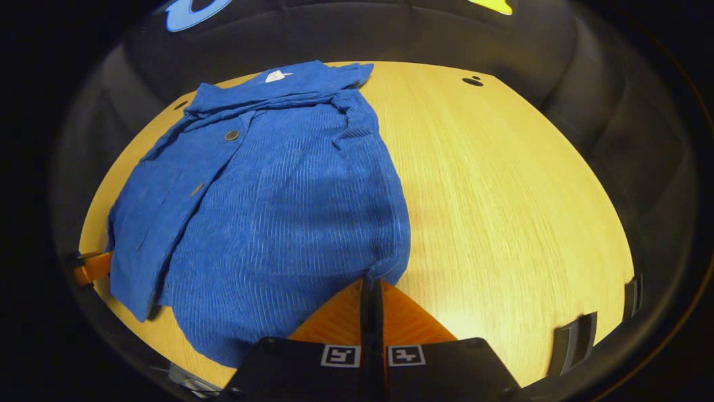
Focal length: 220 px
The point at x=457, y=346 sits 6.0 centimetres from the camera.
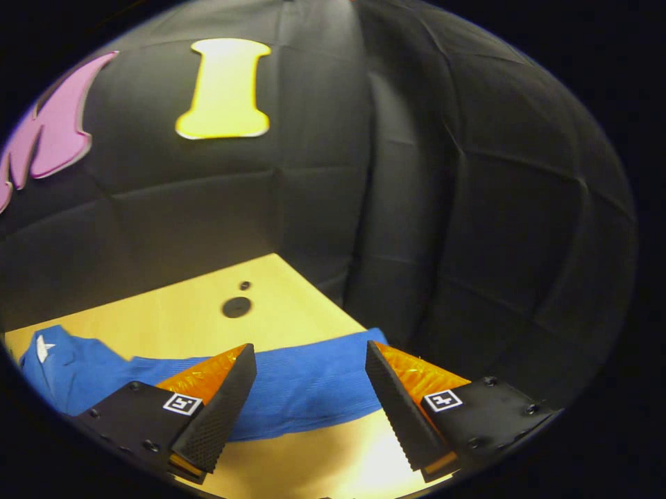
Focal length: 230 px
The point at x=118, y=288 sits 31.4 centimetres from the camera.
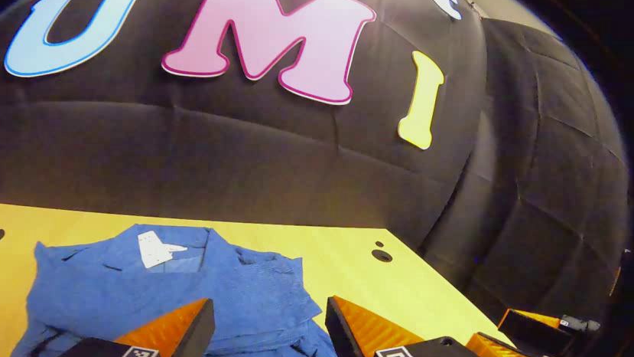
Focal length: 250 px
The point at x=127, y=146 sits 34.8 centimetres from the camera.
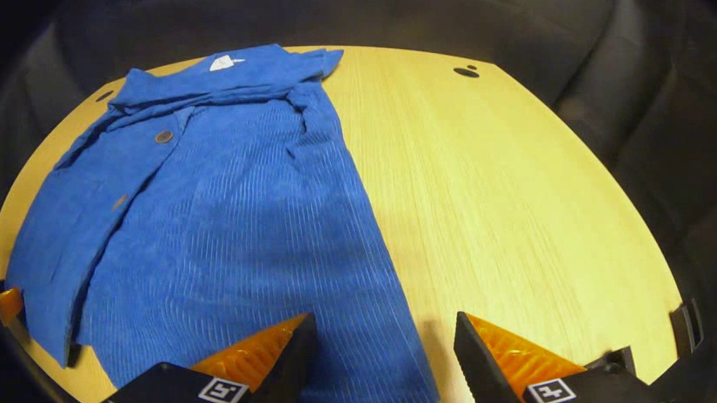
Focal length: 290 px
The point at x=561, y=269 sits 17.0 centimetres from the camera.
